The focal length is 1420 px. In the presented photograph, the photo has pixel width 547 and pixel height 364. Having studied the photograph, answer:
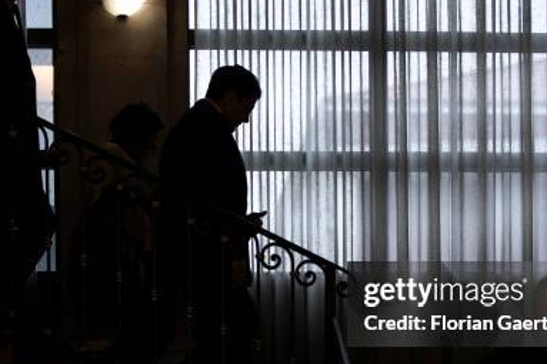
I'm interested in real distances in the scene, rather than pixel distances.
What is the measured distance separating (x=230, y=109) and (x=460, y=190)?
376 centimetres

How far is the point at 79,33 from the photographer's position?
9.69 meters

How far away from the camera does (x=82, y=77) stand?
9.65 m

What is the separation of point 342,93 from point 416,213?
0.99 meters

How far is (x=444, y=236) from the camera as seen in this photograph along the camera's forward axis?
10.1 metres

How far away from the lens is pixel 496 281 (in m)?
10.1

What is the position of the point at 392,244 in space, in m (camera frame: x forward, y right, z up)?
(9.99, 0.83, -0.44)

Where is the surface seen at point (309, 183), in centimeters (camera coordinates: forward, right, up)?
(988, 25, -1)

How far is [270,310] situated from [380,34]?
208cm

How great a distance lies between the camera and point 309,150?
9889 mm

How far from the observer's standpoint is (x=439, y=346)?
9985 millimetres

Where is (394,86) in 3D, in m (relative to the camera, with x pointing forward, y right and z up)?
(10.06, 0.86, 0.68)

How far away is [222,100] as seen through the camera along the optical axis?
21.8 feet

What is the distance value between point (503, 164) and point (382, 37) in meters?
1.25

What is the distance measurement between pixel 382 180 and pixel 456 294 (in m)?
0.98

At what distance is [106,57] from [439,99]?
2.36 m

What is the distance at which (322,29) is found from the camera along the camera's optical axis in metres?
9.97

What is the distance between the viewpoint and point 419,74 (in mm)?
10081
